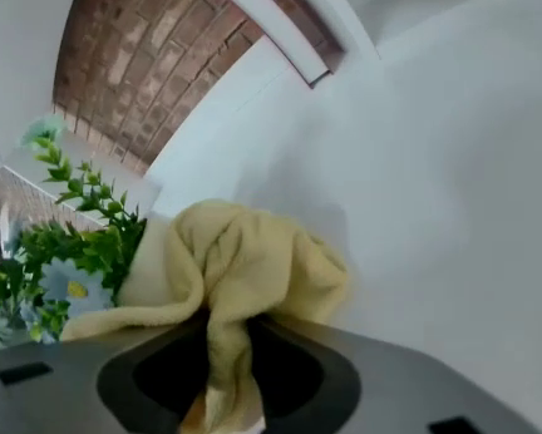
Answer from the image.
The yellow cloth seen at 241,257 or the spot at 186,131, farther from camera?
the spot at 186,131
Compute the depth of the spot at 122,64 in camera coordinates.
around 34.0 centimeters
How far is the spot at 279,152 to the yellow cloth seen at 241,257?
around 14.9 centimeters
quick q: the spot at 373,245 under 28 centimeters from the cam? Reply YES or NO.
YES
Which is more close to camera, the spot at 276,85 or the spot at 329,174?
the spot at 329,174
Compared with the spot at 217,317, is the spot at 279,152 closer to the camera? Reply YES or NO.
NO
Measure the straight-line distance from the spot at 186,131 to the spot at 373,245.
around 52.5 centimeters
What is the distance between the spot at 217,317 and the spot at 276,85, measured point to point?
around 37.1 centimeters
